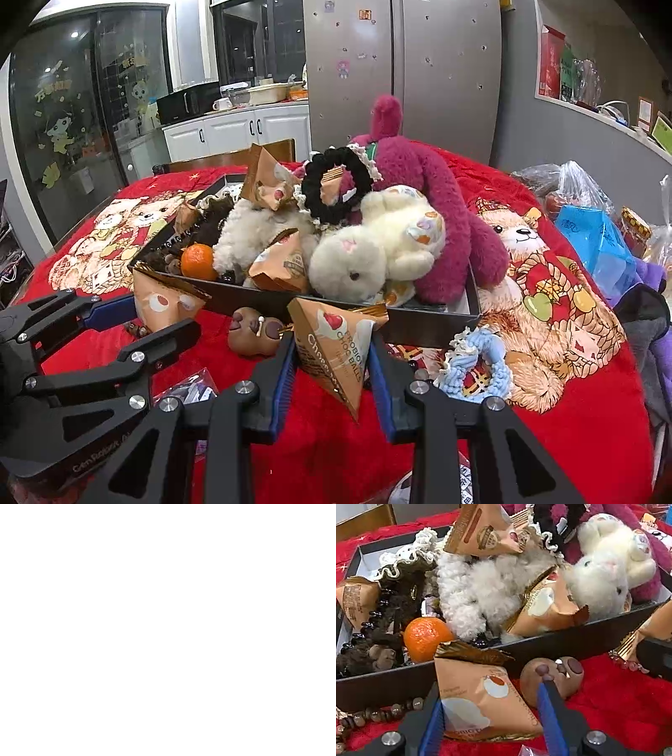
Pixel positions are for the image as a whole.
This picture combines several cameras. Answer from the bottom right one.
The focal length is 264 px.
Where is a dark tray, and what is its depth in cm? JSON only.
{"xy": [423, 679], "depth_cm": 16.2}
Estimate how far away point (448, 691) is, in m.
0.10
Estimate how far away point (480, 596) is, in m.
0.18
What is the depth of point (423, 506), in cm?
112.4
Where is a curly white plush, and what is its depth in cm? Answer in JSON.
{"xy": [480, 585], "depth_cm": 18.5}
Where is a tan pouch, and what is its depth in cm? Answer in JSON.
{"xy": [483, 701], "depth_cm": 10.2}
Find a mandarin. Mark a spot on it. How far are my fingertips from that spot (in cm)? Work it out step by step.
Where the fingertips would meet: pixel (494, 688), depth ≈ 13.1 cm
Mandarin: pixel (426, 638), depth ≈ 16.9 cm
Ahead = object depth − fingertip depth = 16.9 − 13.1 = 3.8 cm
Right of the fingertips ≈ -4.4 cm
Down from the fingertips ≈ -2.2 cm
Total distance = √(ahead² + right² + down²) = √(3.8² + (-4.4)² + (-2.2)²) = 6.2 cm
